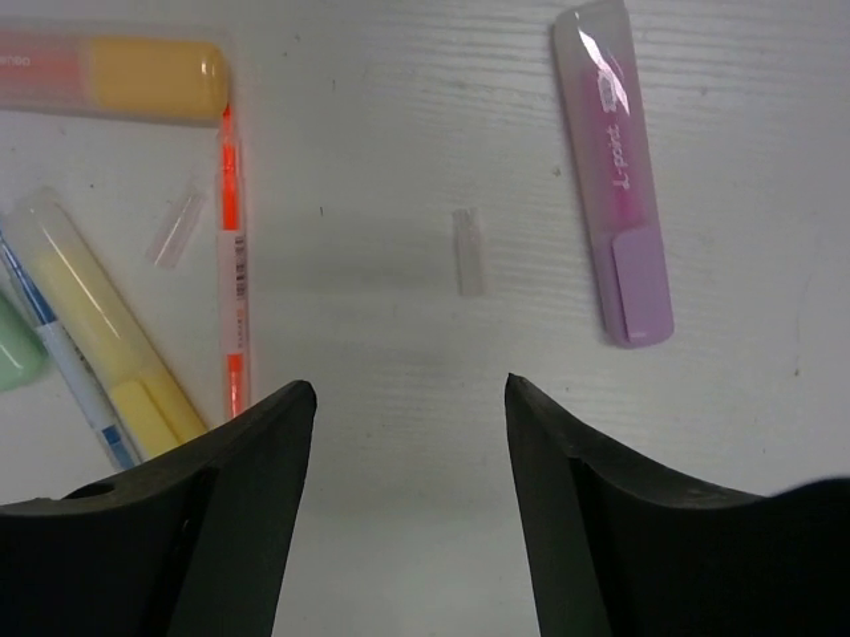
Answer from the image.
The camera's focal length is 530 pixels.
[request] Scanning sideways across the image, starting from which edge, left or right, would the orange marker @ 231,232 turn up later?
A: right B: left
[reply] A: right
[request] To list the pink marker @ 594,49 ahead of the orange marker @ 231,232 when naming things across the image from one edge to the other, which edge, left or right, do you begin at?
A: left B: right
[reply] B: right
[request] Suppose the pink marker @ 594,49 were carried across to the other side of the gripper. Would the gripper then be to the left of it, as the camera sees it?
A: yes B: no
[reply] B: no
